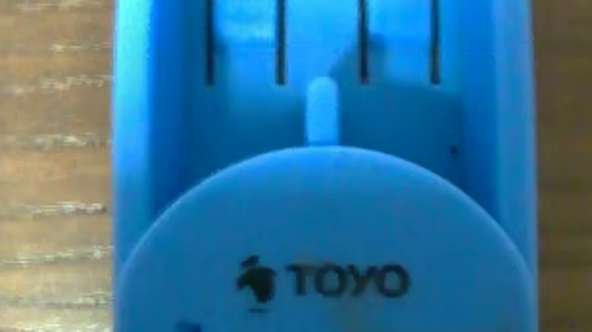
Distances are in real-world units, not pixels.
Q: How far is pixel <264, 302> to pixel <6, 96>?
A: 6.0 cm
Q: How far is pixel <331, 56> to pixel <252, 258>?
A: 3.3 cm
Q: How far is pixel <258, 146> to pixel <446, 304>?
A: 3.5 cm
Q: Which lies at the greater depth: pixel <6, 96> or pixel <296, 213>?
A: pixel <6, 96>
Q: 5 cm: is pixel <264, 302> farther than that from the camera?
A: yes
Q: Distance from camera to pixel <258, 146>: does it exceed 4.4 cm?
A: yes
